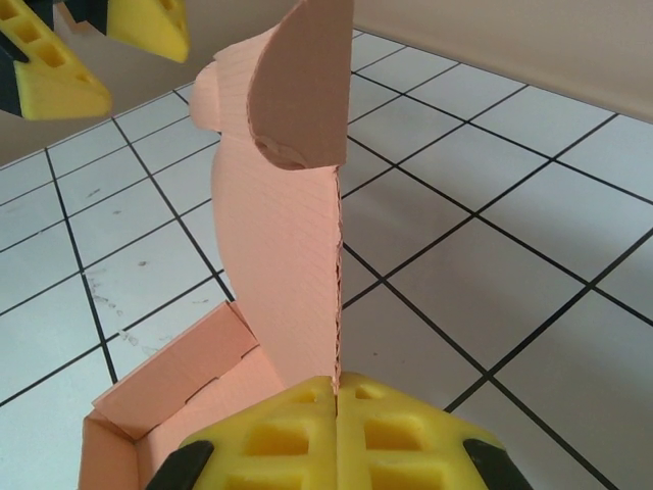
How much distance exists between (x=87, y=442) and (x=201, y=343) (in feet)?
0.257

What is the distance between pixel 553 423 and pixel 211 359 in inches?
8.12

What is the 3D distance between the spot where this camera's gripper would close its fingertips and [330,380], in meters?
0.009

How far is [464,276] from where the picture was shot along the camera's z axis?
296 mm

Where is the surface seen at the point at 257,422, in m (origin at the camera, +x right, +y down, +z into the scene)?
(-0.012, 0.030, 0.070)

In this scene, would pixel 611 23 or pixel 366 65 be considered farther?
pixel 366 65

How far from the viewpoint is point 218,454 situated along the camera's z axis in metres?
0.061

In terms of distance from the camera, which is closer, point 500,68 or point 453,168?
point 453,168

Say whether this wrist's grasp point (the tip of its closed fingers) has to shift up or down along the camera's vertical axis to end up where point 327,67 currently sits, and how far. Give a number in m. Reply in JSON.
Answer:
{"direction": "up", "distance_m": 0.071}

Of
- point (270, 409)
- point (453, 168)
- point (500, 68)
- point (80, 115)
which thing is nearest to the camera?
point (270, 409)

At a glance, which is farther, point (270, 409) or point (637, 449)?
point (637, 449)

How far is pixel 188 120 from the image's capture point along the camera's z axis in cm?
54.6

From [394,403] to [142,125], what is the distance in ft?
1.956

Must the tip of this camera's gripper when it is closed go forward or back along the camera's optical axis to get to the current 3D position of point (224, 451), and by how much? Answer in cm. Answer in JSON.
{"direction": "back", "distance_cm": 3.2}

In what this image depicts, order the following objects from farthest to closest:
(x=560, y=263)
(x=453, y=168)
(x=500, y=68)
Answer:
(x=500, y=68), (x=453, y=168), (x=560, y=263)

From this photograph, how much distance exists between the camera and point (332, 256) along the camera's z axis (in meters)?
0.092

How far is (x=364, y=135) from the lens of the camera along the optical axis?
0.444 m

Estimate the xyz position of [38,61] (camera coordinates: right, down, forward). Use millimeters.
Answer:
(-130, -84, 180)

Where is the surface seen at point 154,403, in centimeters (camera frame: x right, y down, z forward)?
(-10.8, 9.7, 25.2)

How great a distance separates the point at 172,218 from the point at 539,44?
0.449 meters

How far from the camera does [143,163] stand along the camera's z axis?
492mm

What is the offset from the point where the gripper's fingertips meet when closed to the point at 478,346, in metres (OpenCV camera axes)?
(0.095, 0.028, 0.165)

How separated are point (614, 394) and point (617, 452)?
0.032 metres

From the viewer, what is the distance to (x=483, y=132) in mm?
408

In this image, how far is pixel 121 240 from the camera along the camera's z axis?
0.397m

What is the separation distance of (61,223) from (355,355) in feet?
1.197

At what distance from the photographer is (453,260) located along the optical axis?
30.7 cm
